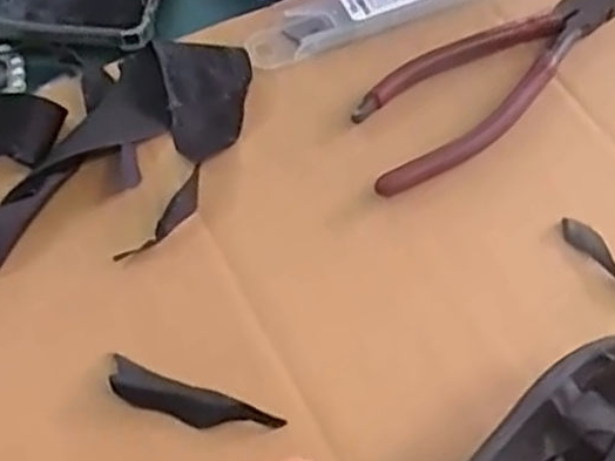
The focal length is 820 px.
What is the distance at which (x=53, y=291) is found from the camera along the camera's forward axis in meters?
0.306

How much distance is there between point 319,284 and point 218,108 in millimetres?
89

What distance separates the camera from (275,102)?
35.4 centimetres

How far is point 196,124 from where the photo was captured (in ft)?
1.136

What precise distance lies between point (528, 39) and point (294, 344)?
0.582 ft

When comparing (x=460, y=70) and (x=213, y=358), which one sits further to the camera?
(x=460, y=70)

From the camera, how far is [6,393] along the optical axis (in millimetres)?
290

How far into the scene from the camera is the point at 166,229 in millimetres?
314

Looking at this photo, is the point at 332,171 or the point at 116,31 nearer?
the point at 332,171

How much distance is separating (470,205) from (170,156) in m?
0.124

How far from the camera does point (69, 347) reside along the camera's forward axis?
0.973 ft

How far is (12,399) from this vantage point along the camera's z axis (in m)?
0.289

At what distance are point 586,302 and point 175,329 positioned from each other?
0.153 m

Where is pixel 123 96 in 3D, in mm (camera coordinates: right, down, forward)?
(-77, -56, 349)

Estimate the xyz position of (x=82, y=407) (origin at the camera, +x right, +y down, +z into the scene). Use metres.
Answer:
(-0.078, 0.061, 0.287)

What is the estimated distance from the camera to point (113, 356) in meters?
0.292

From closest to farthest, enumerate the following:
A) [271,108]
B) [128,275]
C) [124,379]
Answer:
[124,379] → [128,275] → [271,108]

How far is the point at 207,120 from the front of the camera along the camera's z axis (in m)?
0.346

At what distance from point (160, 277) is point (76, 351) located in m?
0.040

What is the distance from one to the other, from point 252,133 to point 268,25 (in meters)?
0.063

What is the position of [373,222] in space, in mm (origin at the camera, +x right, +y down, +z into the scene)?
(26, -3, 325)

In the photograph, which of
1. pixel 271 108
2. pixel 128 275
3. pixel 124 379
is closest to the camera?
pixel 124 379

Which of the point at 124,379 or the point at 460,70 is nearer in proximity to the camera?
the point at 124,379
